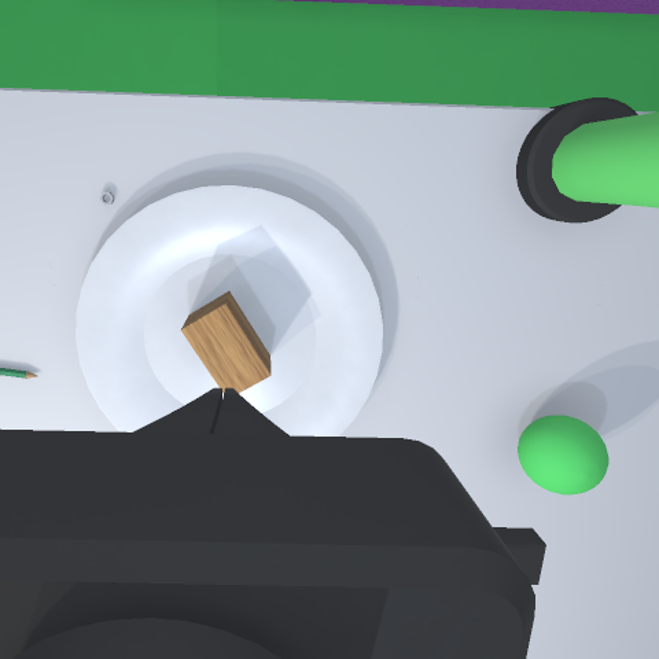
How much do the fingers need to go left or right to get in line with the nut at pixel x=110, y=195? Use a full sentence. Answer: Compared with the fingertips, the nut at pixel x=110, y=195 sits off to the side by 10.6 centimeters left.
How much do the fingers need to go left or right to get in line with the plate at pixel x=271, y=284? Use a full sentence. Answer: Compared with the fingertips, the plate at pixel x=271, y=284 sits off to the side by 2.3 centimeters right.
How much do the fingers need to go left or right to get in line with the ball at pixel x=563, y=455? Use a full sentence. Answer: Compared with the fingertips, the ball at pixel x=563, y=455 sits off to the side by 25.8 centimeters right.
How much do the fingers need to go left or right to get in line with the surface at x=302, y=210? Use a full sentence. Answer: Compared with the fingertips, the surface at x=302, y=210 sits off to the side by 4.7 centimeters right.
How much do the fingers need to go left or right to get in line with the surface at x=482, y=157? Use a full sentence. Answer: Compared with the fingertips, the surface at x=482, y=157 sits off to the side by 18.8 centimeters right.
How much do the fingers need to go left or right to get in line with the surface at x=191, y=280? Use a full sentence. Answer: Compared with the fingertips, the surface at x=191, y=280 sits off to the side by 4.4 centimeters left.
